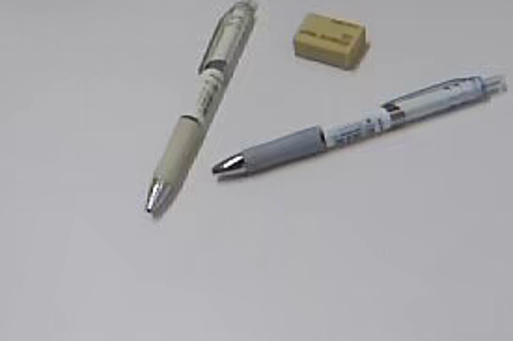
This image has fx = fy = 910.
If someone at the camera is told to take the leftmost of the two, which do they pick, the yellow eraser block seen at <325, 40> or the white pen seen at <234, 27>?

the white pen

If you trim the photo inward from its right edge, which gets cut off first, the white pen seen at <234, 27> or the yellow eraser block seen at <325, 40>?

the yellow eraser block

